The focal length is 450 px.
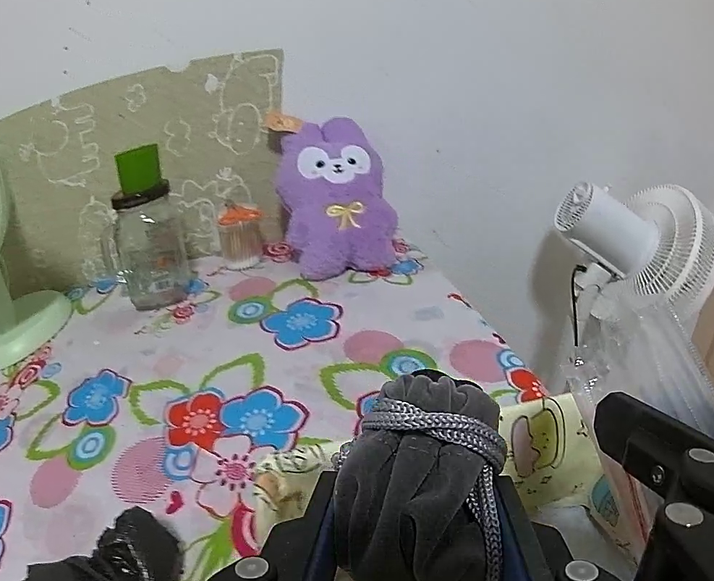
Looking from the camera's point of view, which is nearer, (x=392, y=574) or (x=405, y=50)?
(x=392, y=574)

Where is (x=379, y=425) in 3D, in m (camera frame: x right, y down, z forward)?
(0.005, 0.033, 0.105)

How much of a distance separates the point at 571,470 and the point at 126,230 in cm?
47.8

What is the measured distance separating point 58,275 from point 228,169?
0.31 meters

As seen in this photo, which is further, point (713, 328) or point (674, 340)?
point (713, 328)

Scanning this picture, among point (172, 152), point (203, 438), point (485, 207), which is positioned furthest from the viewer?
point (485, 207)

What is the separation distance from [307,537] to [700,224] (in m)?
0.69

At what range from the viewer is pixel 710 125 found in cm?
73.5

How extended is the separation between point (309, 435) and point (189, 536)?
0.12 meters

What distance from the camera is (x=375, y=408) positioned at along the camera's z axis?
110 millimetres

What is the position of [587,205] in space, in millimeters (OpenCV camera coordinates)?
(327, -135, 579)

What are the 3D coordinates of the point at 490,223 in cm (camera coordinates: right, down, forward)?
(22.4, -11.9, 73.7)

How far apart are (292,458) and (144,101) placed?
1.792 feet

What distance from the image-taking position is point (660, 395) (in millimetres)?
99

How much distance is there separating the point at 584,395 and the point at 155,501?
273mm

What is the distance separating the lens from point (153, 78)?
50.6cm

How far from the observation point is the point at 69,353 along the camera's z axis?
43.1 cm

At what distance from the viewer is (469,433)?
3.94 inches

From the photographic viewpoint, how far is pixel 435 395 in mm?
106

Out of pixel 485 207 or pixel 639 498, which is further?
pixel 485 207

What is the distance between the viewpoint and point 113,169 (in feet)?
1.78

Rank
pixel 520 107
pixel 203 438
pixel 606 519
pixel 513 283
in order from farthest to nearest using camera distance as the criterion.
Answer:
pixel 513 283, pixel 520 107, pixel 203 438, pixel 606 519

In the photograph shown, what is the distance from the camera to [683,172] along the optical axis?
78.2 centimetres
